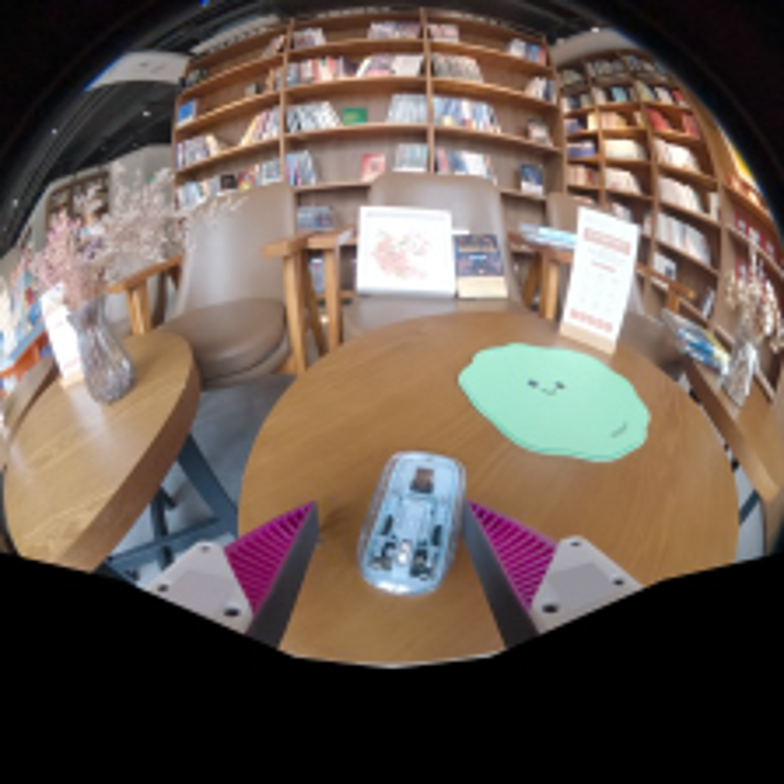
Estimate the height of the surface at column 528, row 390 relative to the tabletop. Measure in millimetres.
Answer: 0 millimeters
